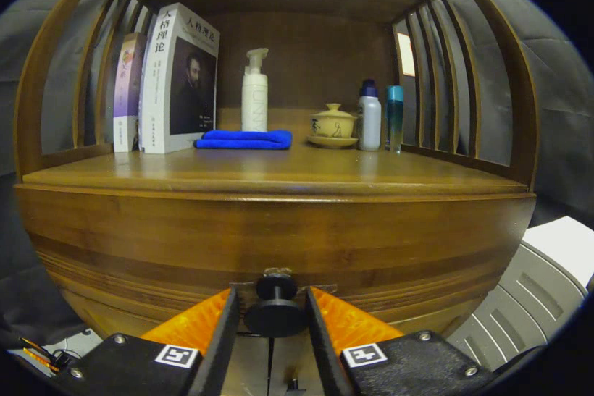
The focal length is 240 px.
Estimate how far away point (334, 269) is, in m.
0.143
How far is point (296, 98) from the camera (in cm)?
45.1
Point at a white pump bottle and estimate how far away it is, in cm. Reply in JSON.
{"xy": [255, 79], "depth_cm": 34.4}
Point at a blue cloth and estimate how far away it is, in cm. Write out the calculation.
Position in the image: (220, 139)
Edge pixels: (197, 139), (291, 139)
Span in pixels = 291 − 197 = 94 px
Actual span ≈ 13.8 cm
Depth = focal length × actual span / span in pixels = 240 × 13.8 / 94 = 35.2 cm
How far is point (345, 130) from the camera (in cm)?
34.7
